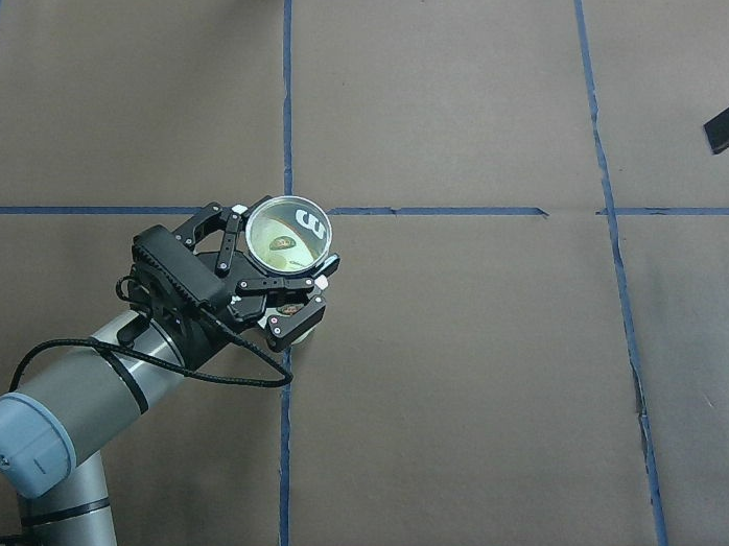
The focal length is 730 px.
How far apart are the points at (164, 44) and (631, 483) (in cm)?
78.9
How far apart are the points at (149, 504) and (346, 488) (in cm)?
20.9
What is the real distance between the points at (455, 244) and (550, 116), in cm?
22.4
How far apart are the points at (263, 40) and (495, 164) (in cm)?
35.2
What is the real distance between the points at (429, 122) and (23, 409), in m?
0.632
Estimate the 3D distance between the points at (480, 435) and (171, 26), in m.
0.669
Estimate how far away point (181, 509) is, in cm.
77.0
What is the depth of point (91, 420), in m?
0.541
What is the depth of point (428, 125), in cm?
94.1
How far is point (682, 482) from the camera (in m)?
0.789
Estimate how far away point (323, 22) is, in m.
0.999
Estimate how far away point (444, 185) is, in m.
0.914
